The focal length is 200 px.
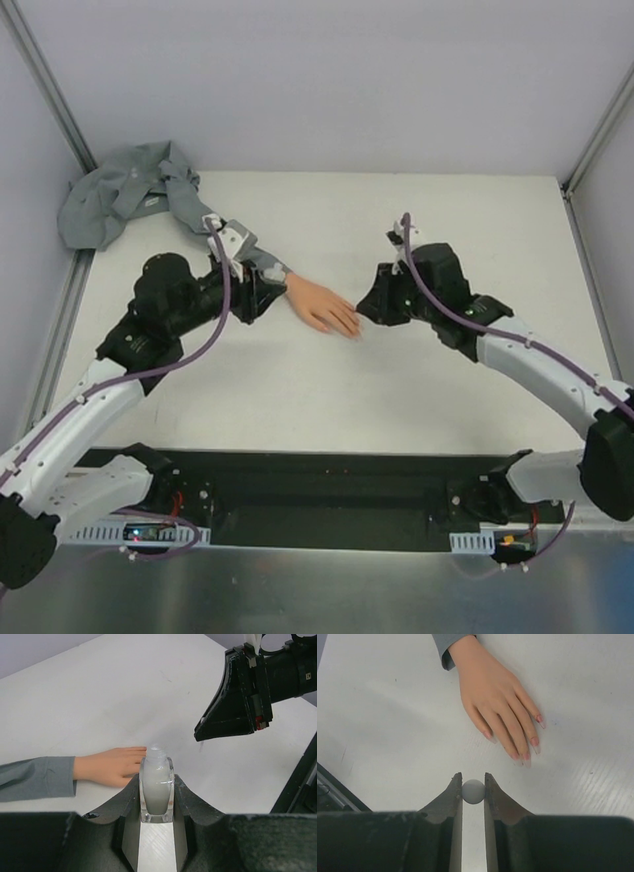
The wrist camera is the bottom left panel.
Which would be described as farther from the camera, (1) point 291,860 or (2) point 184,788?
(2) point 184,788

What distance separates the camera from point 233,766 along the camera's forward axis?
1.537ft

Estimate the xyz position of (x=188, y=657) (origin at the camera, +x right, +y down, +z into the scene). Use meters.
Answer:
(0.096, -0.328, 0.640)

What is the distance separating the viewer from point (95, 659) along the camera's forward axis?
0.58 m

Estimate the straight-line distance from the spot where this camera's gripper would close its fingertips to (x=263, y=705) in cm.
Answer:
16.4

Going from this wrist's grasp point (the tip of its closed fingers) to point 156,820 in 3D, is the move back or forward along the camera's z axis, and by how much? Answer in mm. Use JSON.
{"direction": "back", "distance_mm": 26}

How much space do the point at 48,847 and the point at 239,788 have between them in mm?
464

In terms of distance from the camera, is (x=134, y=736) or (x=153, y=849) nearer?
(x=153, y=849)

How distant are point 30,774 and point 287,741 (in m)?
0.62

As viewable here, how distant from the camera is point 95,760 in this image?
0.38 metres

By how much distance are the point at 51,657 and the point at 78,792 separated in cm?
42.3

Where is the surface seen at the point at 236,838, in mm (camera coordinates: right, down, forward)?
(14, 15, 35)

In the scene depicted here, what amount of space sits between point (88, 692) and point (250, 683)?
423 mm

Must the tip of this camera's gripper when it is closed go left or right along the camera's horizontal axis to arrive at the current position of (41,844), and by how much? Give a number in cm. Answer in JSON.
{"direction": "left", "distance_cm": 1.7}

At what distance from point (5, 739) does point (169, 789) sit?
46.6 cm

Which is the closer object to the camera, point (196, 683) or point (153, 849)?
point (153, 849)

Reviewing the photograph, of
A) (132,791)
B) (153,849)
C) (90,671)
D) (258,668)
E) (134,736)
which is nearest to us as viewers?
(132,791)

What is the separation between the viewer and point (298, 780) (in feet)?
1.57

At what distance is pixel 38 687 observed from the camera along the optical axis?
0.50 metres

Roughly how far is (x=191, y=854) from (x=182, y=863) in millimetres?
21

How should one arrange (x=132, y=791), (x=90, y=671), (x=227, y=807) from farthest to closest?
1. (x=90, y=671)
2. (x=227, y=807)
3. (x=132, y=791)

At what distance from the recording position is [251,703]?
23.3cm

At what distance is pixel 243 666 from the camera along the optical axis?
213mm

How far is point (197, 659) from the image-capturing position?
641 millimetres

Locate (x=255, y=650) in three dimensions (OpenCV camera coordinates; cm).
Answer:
(10.4, -11.4, 20.8)

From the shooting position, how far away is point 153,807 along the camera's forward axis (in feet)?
0.39

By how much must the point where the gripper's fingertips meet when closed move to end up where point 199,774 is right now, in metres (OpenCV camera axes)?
(0.093, 0.025, 0.296)
